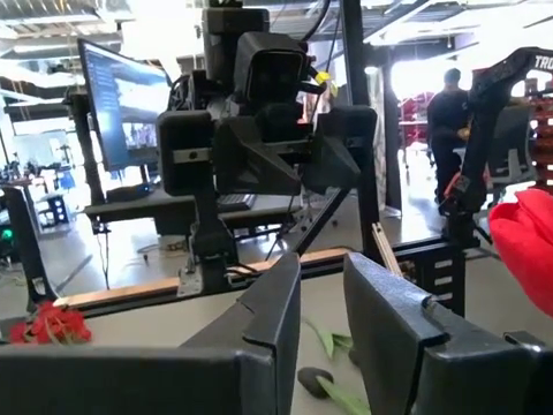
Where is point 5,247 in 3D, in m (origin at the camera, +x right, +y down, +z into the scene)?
(-2.884, 0.424, 4.037)

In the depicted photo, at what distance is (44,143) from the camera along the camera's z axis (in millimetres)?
4869

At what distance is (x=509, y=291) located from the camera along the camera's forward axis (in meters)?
2.405

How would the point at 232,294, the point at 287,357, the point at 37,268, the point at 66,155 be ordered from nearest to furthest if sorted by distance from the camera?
the point at 287,357 < the point at 232,294 < the point at 37,268 < the point at 66,155

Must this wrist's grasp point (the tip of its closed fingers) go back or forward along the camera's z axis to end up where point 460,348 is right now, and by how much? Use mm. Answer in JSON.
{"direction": "back", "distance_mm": 54}

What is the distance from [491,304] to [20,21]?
5105 millimetres

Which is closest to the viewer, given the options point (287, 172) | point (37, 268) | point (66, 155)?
point (287, 172)

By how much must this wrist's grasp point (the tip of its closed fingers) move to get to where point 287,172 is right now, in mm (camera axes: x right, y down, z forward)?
(-7, -43, 135)

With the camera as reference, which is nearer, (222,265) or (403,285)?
(403,285)

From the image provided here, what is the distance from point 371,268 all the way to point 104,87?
4.608 feet

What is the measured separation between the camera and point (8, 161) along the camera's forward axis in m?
4.614

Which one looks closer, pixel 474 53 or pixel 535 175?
pixel 535 175

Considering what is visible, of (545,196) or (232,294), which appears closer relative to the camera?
(545,196)

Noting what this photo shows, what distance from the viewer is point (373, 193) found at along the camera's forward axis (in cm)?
83.4

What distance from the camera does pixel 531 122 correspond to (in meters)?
3.487

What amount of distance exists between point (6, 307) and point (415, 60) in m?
5.467

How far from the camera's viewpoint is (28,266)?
10.057 ft

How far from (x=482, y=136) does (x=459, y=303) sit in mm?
408

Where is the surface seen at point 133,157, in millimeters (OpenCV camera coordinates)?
(-539, -189, 1426)

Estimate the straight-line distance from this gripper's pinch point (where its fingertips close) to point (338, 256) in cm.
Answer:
80.8

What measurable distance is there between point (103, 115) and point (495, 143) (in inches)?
121.57

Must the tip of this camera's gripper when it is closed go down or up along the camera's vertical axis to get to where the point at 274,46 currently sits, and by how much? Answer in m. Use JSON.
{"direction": "up", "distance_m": 0.142}

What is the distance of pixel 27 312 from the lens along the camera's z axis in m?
2.973

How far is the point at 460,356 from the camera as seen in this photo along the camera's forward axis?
51 mm

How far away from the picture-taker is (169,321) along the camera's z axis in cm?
71.1

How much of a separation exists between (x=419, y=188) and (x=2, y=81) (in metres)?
5.240

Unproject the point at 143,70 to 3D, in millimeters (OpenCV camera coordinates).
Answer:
(-562, -578, 1601)
